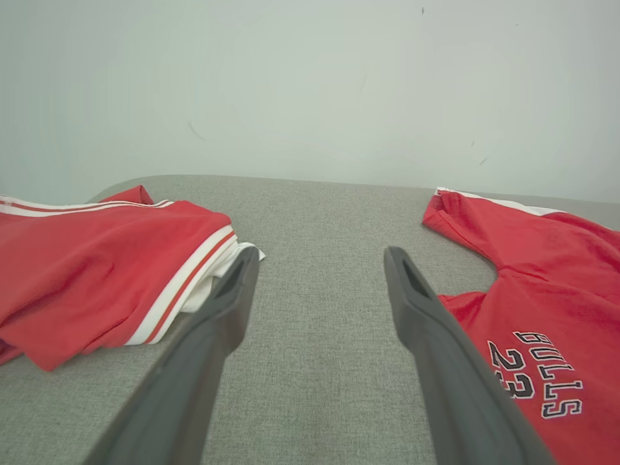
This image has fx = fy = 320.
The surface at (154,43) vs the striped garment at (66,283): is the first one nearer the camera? no
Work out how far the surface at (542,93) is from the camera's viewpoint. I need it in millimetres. about 541 mm
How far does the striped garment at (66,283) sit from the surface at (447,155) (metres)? about 0.610 m
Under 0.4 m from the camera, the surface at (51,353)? yes
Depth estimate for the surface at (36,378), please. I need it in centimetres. about 20.3 cm
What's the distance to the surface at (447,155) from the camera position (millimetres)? about 607 mm
